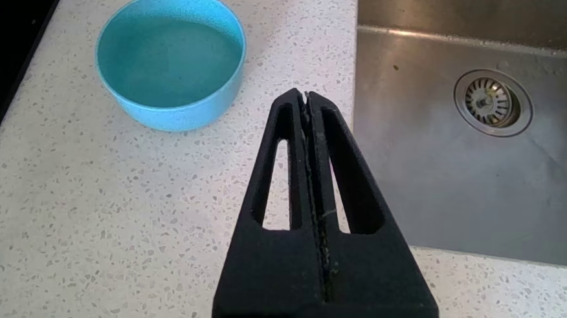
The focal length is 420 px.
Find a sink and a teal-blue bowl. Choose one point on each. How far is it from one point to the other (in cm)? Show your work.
Sink: pixel (496, 95), depth: about 50.7 cm
Teal-blue bowl: pixel (169, 57), depth: about 37.8 cm
Difference across the image: about 37.0 cm
Depth difference = 50.7 - 37.8 = 12.9 cm
Straight-line distance = sqrt(difference across the image^2 + depth difference^2) = sqrt(37.0^2 + 12.9^2) = 39.2 cm
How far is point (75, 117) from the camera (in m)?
0.364
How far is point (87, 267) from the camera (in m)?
0.311
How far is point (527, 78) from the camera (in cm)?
51.9
